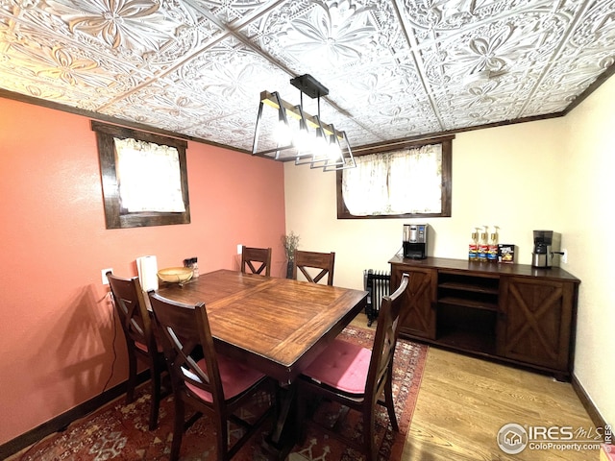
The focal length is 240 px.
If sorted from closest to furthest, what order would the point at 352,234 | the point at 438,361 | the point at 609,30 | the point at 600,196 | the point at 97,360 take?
the point at 609,30 < the point at 600,196 < the point at 97,360 < the point at 438,361 < the point at 352,234

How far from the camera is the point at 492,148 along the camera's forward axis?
252cm

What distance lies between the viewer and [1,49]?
44.8 inches

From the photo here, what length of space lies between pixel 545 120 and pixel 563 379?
228cm

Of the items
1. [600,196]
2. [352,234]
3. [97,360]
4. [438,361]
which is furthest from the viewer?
[352,234]

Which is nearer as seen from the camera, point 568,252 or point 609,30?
point 609,30

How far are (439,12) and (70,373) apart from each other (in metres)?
3.12

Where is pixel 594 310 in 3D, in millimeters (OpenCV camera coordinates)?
(1989, 557, 1679)

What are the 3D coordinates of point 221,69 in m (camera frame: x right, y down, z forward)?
(-0.49, -0.92, 1.39)

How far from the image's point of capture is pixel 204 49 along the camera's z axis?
3.99 feet

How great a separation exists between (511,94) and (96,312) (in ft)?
11.9

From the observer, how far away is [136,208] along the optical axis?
2.20m

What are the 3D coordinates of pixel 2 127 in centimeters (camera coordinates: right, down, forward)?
(-191, -65, 151)

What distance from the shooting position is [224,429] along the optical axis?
4.00ft

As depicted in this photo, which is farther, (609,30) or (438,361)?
(438,361)

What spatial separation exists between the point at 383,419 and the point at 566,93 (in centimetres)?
273

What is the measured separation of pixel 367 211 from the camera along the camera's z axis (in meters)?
3.27

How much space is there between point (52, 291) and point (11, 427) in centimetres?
85

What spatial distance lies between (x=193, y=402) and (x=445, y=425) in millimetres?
1629

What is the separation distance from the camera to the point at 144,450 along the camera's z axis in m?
1.52

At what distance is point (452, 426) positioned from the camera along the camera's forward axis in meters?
1.62

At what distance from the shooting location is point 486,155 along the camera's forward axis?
8.37 ft

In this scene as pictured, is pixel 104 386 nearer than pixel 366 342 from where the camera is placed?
Yes
